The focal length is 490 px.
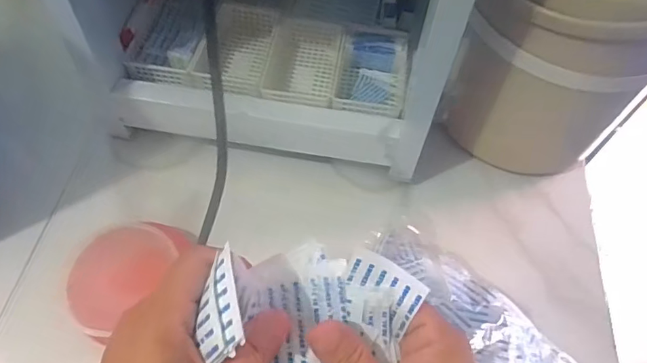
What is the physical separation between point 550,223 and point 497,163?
9.8 centimetres

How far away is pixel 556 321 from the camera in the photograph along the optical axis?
1.636 ft

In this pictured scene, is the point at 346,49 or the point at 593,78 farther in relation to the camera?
the point at 346,49

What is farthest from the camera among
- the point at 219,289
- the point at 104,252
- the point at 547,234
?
the point at 547,234

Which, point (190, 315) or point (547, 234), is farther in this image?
point (547, 234)

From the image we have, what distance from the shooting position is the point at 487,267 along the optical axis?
1.738 ft

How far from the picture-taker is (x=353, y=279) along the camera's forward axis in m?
0.287

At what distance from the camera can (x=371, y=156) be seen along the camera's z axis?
0.531m

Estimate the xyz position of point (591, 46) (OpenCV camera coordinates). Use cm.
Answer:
(23.5, -11.8, 42.9)

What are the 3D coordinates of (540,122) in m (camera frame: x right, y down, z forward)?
(0.249, -0.067, 0.565)

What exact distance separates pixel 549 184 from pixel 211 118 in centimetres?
40.9

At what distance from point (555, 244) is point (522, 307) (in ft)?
0.258

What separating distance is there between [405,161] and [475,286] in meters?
0.147

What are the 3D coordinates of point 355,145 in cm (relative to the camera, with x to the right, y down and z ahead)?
(3.4, -3.9, 52.4)

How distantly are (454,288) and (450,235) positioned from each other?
9.0cm

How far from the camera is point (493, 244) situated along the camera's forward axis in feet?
1.760

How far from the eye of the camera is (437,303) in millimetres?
471

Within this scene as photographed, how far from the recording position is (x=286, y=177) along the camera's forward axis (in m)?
0.584

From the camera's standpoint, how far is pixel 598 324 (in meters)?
0.493

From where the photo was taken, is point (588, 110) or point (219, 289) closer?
point (219, 289)

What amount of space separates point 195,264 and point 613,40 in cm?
39.0

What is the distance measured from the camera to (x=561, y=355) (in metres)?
0.476

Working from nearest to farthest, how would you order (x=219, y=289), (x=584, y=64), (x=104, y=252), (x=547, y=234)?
(x=219, y=289) → (x=584, y=64) → (x=104, y=252) → (x=547, y=234)
